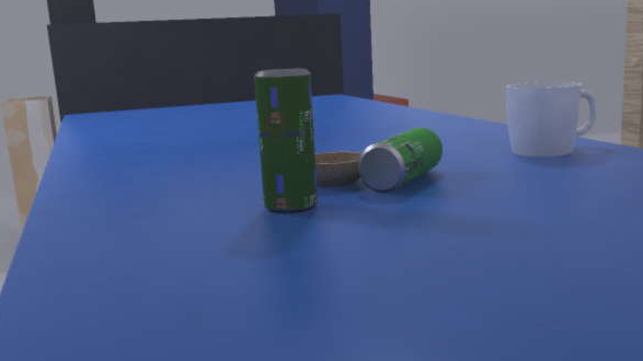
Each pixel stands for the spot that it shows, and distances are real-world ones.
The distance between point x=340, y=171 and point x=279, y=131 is 5.1 inches.
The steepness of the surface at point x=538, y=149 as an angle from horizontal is 79°.
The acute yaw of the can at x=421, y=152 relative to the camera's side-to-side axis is 63°.
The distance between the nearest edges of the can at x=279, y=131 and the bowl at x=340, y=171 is 2.2 inches.
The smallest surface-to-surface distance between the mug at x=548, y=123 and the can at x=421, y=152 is 5.4 inches.
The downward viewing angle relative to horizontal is 11°.
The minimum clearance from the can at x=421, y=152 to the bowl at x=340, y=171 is 0.3 inches.
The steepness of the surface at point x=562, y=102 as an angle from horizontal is 88°.
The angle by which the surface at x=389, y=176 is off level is 90°.
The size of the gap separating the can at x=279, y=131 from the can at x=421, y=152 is 2.5 inches.
